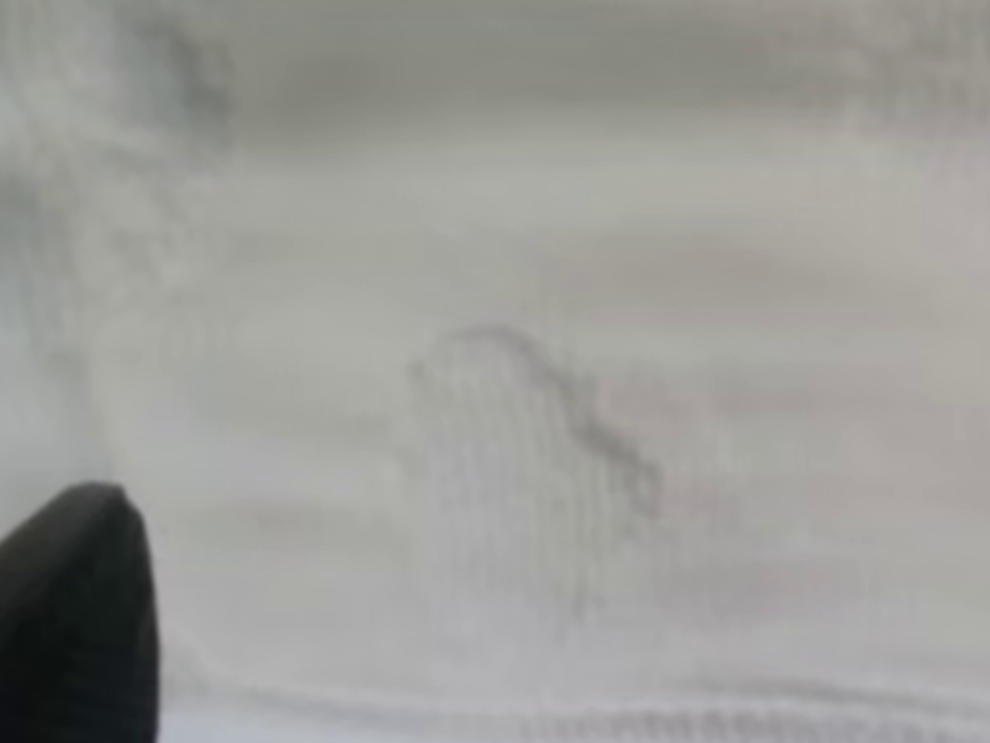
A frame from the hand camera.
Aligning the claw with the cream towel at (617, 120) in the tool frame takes 0.2cm left and 2.4cm up.
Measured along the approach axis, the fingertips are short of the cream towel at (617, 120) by 2.7cm.
